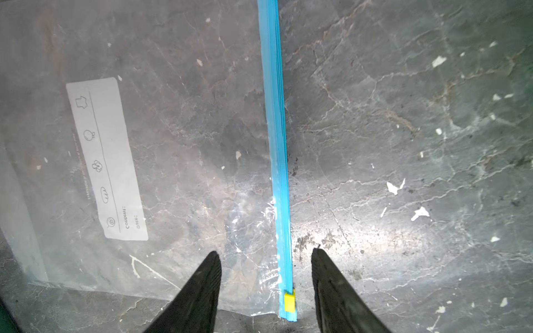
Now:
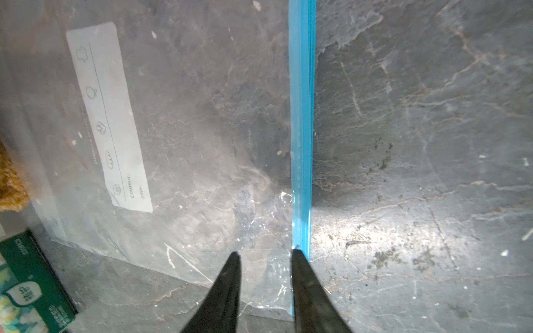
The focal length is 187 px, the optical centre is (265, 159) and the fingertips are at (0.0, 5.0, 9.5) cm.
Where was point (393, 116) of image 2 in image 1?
[295, 138]
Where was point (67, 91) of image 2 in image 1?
[63, 133]
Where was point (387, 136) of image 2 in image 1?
[293, 152]
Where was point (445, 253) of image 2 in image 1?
[340, 232]
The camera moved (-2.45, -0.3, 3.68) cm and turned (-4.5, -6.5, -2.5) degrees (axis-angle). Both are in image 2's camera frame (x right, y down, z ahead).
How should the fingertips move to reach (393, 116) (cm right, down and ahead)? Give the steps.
Match in image 1: (295, 138)
Lens distortion: small
Corrected for the turn = (295, 138) rotated by (4.5, 6.5, 2.5) degrees = (319, 124)
Parallax in x = 319 - 393 = -74 px
Pixels from centre = 319 - 265 = 54 px
Depth = (focal length × move right - pixels from centre × move ahead) / parallax = (187 × (-2.45) - 54 × 3.68) / (-74) = (-458.15 - 198.72) / (-74) = -656.87 / (-74) = 8.9 cm
Right of the camera = (x - centre x) × depth / focal length = (393 - 265) × 8.9 / 187 = 6.1 cm
Down from the camera = (y - centre y) × depth / focal length = (116 - 159) × 8.9 / 187 = -2.0 cm
Offset = (right, down, depth) - fingertips = (6.1, -2.0, 8.9) - (0.0, 5.0, 9.5) = (6.1, -7.0, -0.6) cm
Would closing now pinch that exact spot? no
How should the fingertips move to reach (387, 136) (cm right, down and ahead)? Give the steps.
Match in image 1: (293, 152)
Lens distortion: small
Corrected for the turn = (293, 152) rotated by (4.5, 6.5, 2.5) degrees = (316, 139)
Parallax in x = 316 - 387 = -71 px
Pixels from centre = 316 - 265 = 51 px
Depth = (focal length × move right - pixels from centre × move ahead) / parallax = (187 × (-2.45) - 51 × 3.68) / (-71) = (-458.15 - 187.68) / (-71) = -645.83 / (-71) = 9.1 cm
Right of the camera = (x - centre x) × depth / focal length = (387 - 265) × 9.1 / 187 = 5.9 cm
Down from the camera = (y - centre y) × depth / focal length = (136 - 159) × 9.1 / 187 = -1.1 cm
Offset = (right, down, depth) - fingertips = (5.9, -1.1, 9.1) - (0.0, 5.0, 9.5) = (5.9, -6.1, -0.4) cm
Would closing now pinch that exact spot? no
